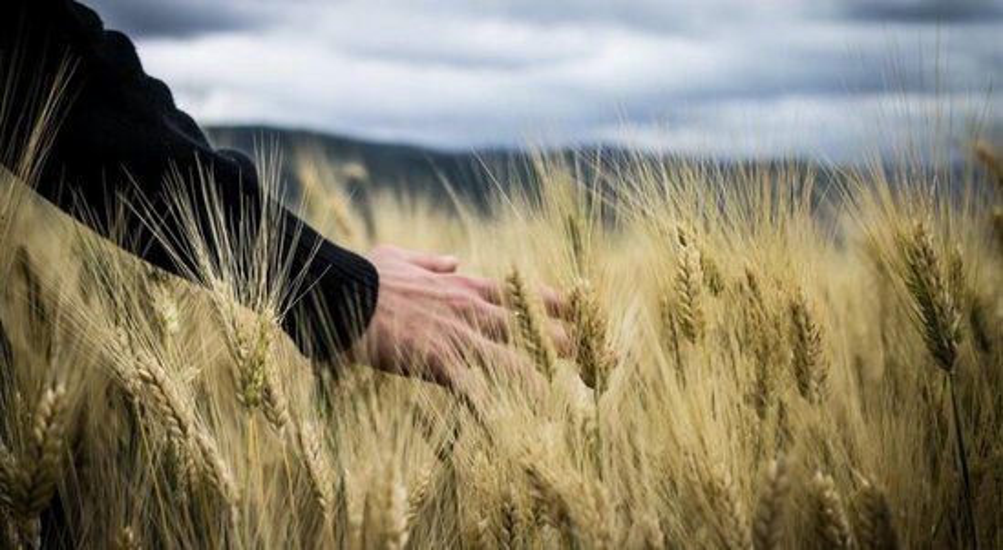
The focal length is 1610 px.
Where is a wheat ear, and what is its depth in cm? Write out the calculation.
Location: (591, 338)
Endpoints: (581, 282), (600, 393)
Apparent size = sqrt((600 - 581)^2 + (393 - 282)^2) = 113 px
Actual size ≈ 7.4 cm
Distance from the camera = focal length * actual size / apparent size = 1610 * 7.4 / 113 = 105.4 cm
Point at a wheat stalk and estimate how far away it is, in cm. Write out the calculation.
Location: (939, 327)
Endpoints: (921, 222), (976, 547)
Apparent size = sqrt((976 - 921)^2 + (547 - 222)^2) = 330 px
Actual size ≈ 21.6 cm
Distance from the camera = focal length * actual size / apparent size = 1610 * 21.6 / 330 = 105.4 cm
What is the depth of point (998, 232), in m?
1.295
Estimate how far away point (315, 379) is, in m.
1.241
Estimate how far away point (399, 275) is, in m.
1.258
